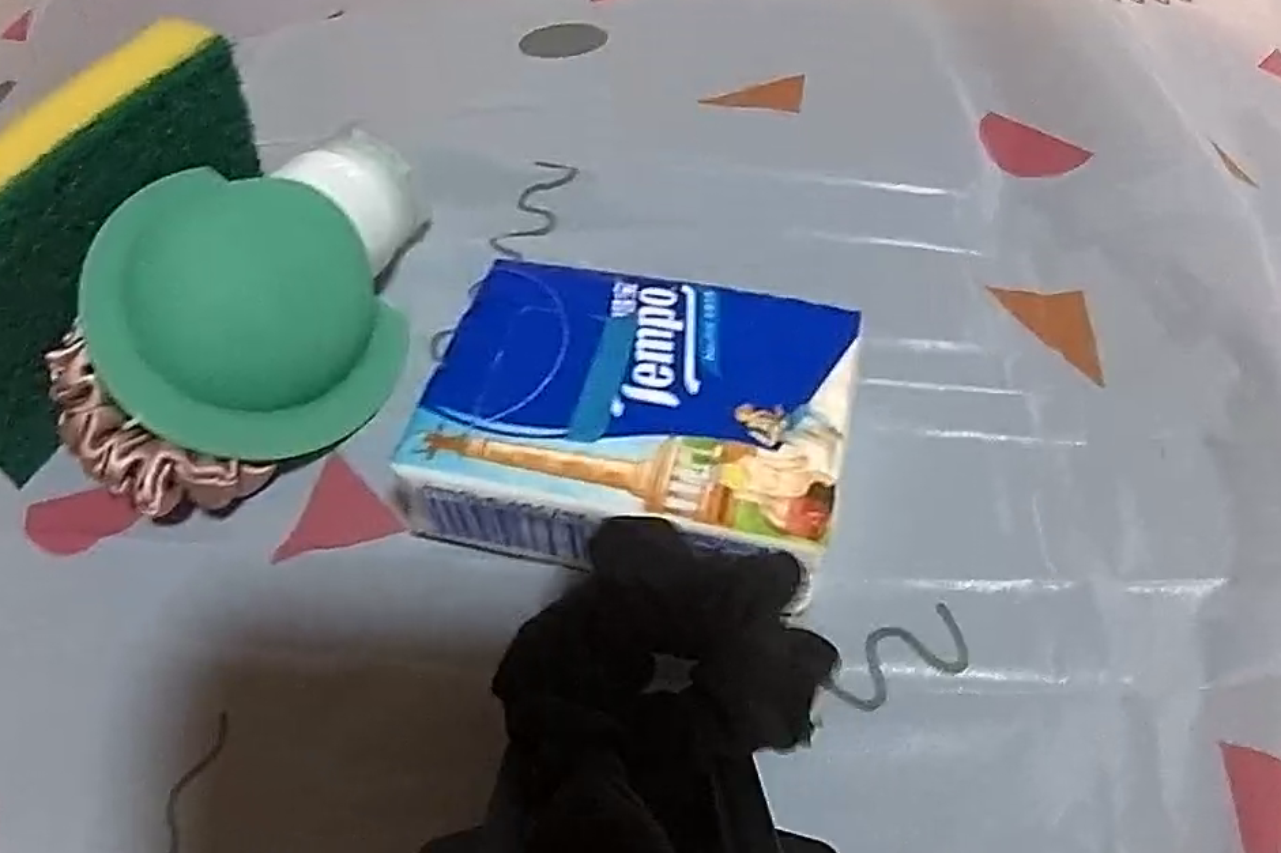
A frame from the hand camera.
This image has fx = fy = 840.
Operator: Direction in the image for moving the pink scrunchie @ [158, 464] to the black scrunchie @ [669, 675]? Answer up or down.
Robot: down
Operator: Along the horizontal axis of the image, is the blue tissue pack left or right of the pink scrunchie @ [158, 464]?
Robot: right
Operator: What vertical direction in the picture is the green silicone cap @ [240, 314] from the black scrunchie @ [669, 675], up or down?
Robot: up
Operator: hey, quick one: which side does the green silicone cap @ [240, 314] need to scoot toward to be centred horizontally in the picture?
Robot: right
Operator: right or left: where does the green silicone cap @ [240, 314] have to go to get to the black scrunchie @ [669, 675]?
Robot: right
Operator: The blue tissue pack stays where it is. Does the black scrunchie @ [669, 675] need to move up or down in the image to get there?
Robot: up
